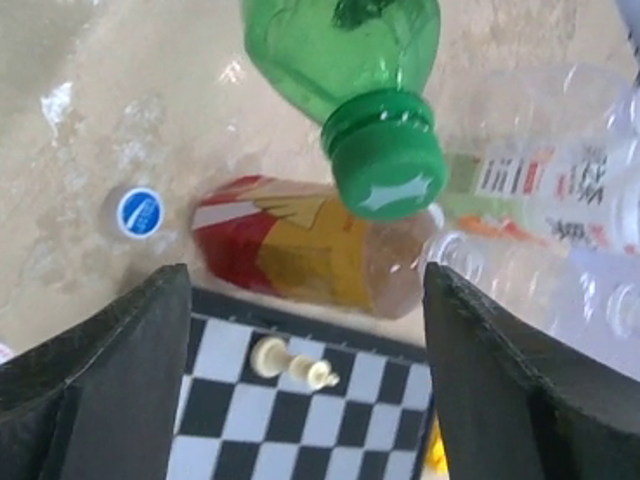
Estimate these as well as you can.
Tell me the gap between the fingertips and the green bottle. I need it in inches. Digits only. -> 3.3
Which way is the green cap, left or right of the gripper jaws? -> right
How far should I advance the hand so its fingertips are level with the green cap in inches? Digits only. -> 1.5
